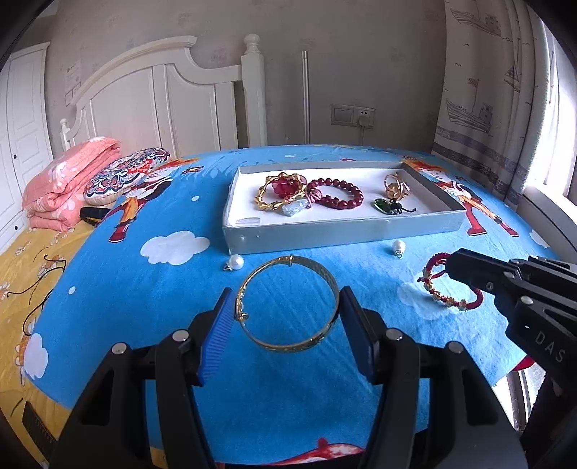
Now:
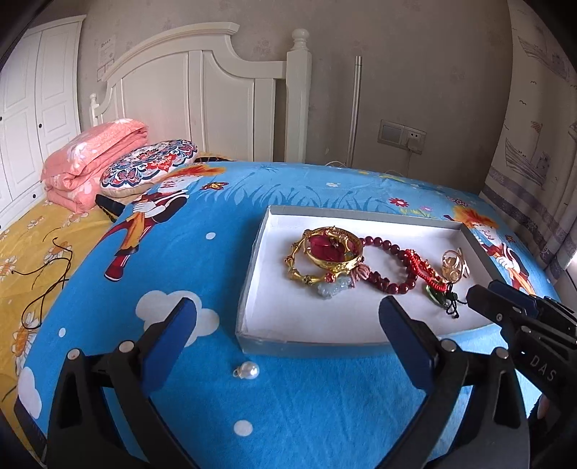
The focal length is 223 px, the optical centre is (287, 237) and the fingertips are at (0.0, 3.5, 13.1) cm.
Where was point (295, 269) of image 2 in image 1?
[262, 202]
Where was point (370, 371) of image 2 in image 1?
[333, 255]
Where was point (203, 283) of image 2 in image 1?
[194, 224]
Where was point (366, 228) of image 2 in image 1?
[317, 173]
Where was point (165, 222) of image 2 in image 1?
[156, 198]
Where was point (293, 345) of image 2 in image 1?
[268, 228]
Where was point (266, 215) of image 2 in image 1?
[237, 174]
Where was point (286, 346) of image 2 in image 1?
[262, 231]
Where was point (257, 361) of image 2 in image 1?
[242, 258]
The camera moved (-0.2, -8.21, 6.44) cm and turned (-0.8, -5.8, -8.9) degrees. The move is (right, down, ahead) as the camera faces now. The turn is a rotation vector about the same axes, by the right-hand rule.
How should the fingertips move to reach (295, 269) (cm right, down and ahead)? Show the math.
Match in image 1: (262, 202)
Lens distortion: small
With the camera's turn undone = (262, 202) rotated by (0.8, 5.8, 8.9) degrees = (290, 197)
Disparity in y = 197 - 269 = -72 px
Pixels from centre = 197 - 237 = -40 px
Depth = (focal length * move down - pixels from centre * move ahead) / disparity = (223 * (-8.21) - (-40) * 6.44) / (-72) = (-1830.83 - (-257.6)) / (-72) = -1573.23 / (-72) = 21.9 cm
Right of the camera = (x - centre x) * depth / focal length = (295 - 287) * 21.9 / 223 = 0.8 cm
Down from the camera = (y - centre y) * depth / focal length = (269 - 237) * 21.9 / 223 = 3.1 cm
From the fingertips = (right, down, depth) - fingertips = (0.8, 3.1, 21.9) - (0.0, 3.5, 13.1) = (0.8, -0.4, 8.8) cm
Between the fingers? no
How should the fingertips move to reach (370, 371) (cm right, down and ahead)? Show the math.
Match in image 1: (333, 255)
Lens distortion: too large to triangulate
Depth by eye ~ 14.2 cm
Right of the camera ~ 6.4 cm
Down from the camera ~ 10.4 cm
From the fingertips = (right, down, depth) - fingertips = (6.4, 10.4, 14.2) - (0.0, 3.5, 13.1) = (6.4, 6.9, 1.1) cm
Between the fingers? no
